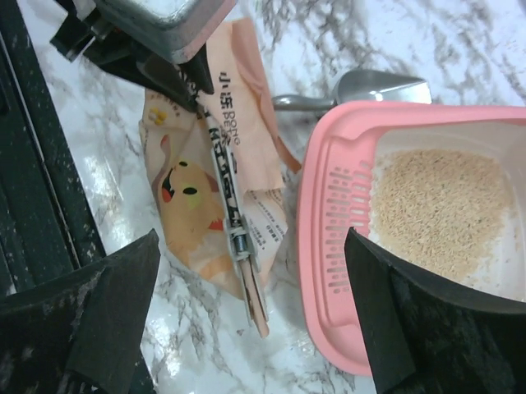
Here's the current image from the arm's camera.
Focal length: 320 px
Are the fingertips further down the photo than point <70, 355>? No.
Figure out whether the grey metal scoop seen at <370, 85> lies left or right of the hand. Confirmed: right.
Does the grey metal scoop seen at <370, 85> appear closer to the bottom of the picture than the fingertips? No.
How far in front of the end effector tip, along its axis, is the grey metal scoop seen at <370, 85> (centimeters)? Looks like 31.8 cm.
